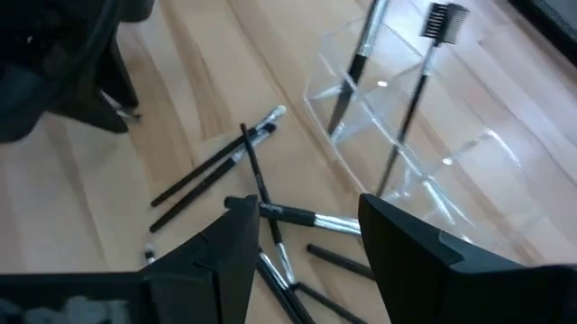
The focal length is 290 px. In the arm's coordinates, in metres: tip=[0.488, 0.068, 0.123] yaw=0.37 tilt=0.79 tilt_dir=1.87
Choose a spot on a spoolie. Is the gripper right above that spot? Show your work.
Spoolie: at (444, 21)
Where the gripper would land: (289, 252)
Error right in the picture ≈ 0.100 m
Error up in the picture ≈ 0.144 m
Picture right, in the arm's axes = (cos(yaw), sin(yaw)) = (cos(0.37), sin(0.37)) = (0.932, 0.362)
Picture up, in the arm's axes = (-sin(yaw), cos(yaw)) = (-0.362, 0.932)
Move = error right × picture right + error up × picture up = 0.100 × (0.932, 0.362) + 0.144 × (-0.362, 0.932) = (0.041, 0.170) m
New position = tip + move = (0.488, 0.068) + (0.041, 0.170) = (0.529, 0.238) m
Distance to move = √(0.041² + 0.170²) = 0.175 m
Lined up (within 0.02 m)? 0.175 ≥ 0.02, so no
